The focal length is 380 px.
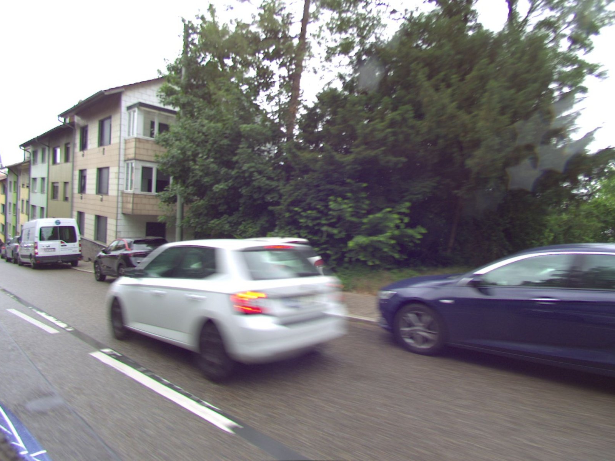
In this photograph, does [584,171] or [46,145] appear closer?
[584,171]

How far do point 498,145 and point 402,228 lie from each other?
3.04 meters

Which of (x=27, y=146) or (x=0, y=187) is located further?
(x=0, y=187)

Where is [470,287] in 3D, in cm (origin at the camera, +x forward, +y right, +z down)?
(458, 196, 66)

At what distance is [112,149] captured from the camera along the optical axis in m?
20.7

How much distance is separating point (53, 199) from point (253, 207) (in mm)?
26945

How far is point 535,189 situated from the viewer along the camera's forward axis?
1191 cm

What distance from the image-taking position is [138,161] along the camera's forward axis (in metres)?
19.3

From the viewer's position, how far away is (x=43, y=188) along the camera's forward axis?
116ft

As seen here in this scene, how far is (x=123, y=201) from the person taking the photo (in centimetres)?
2018

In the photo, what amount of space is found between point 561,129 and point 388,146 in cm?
543

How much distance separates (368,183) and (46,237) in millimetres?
16608

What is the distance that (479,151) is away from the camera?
31.4 ft

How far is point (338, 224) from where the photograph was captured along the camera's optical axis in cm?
1097

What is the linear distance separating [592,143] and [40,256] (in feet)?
73.6

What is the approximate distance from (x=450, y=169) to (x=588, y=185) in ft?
13.1

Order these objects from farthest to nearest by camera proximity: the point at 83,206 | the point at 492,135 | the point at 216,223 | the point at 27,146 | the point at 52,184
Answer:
the point at 27,146, the point at 52,184, the point at 83,206, the point at 216,223, the point at 492,135

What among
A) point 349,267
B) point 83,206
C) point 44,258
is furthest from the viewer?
point 83,206

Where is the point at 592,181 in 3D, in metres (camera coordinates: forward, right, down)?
(10.22, 7.67, -1.27)

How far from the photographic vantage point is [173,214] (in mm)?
20707

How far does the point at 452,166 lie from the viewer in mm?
10966

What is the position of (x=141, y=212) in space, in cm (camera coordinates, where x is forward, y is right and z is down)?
(1956, -841, -90)
